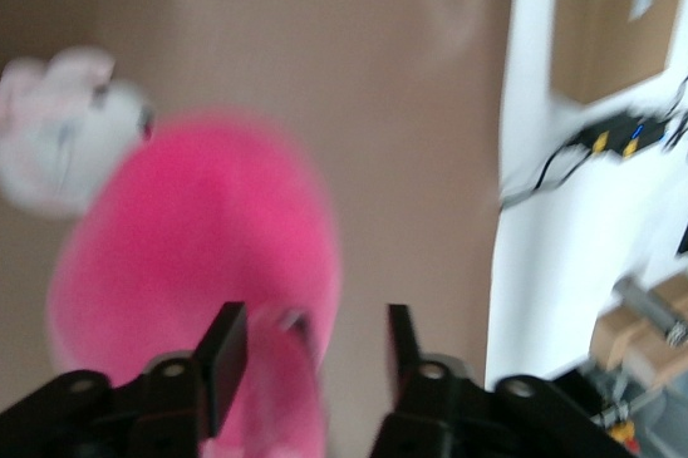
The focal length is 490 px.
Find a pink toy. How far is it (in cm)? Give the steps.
Pixel: (214, 216)
Endpoints: (56, 272), (338, 298)
Size in the image = sqrt((338 - 56)**2 + (298 - 272)**2) = 283 px
Physical size ~ 11.3 cm
Depth = focal length * physical size / size in the image = 490 * 11.3 / 283 = 19.6 cm
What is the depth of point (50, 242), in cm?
52.8
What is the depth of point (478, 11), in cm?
59.1
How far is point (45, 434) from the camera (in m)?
0.095
